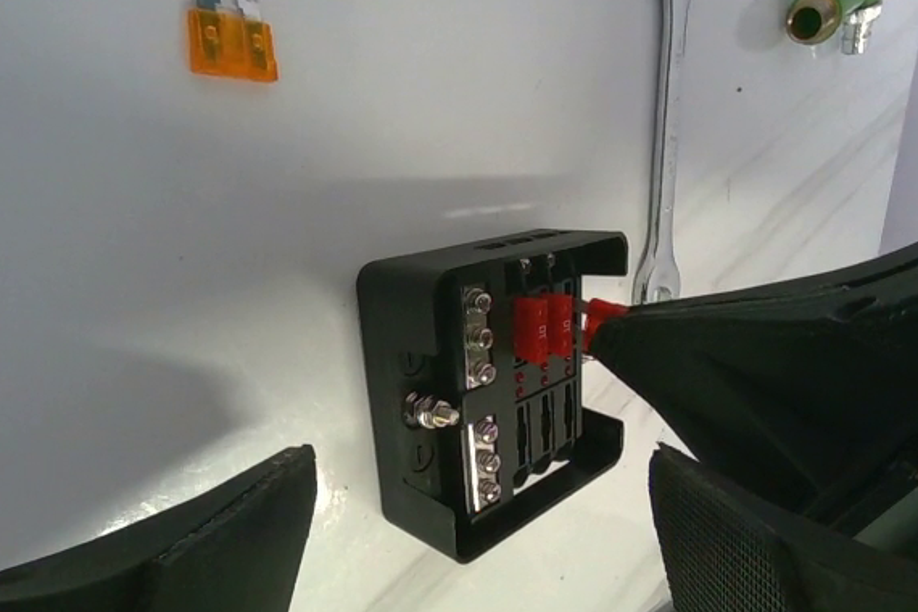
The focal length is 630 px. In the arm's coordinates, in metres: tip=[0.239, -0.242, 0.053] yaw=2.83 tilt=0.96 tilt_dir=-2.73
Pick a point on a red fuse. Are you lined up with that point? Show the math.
Red fuse: at (530, 310)
Going straight down, the gripper lands at: (340, 409)
Offset right in the image: about 0.042 m
Offset up in the image: about 0.027 m
Image right, in the arm's axes = (cos(yaw), sin(yaw)) = (cos(2.83), sin(2.83)) = (-0.952, 0.307)
Image up, in the arm's axes = (-sin(yaw), cos(yaw)) = (-0.307, -0.952)
Move = offset right * image right + offset up * image up = 0.042 * (-0.952, 0.307) + 0.027 * (-0.307, -0.952) = (-0.048, -0.013) m
Target = tip + move = (0.239, -0.242) + (-0.048, -0.013) = (0.191, -0.255) m
Distance to move = sqrt((-0.048)^2 + (-0.013)^2) = 0.050 m
Lined up (within 0.02 m)? 0.050 >= 0.02, so no
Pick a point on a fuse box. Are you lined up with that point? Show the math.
Fuse box: at (487, 435)
Going straight down, the gripper lands at: (340, 409)
Offset right in the image: about 0.028 m
Offset up in the image: about -0.008 m
Image right, in the arm's axes = (cos(yaw), sin(yaw)) = (cos(2.83), sin(2.83)) = (-0.952, 0.307)
Image up, in the arm's axes = (-sin(yaw), cos(yaw)) = (-0.307, -0.952)
Move = offset right * image right + offset up * image up = 0.028 * (-0.952, 0.307) + (-0.008) * (-0.307, -0.952) = (-0.024, 0.016) m
Target = tip + move = (0.239, -0.242) + (-0.024, 0.016) = (0.215, -0.226) m
Distance to move = sqrt((-0.024)^2 + 0.016^2) = 0.029 m
Lined up (within 0.02 m)? 0.029 >= 0.02, so no
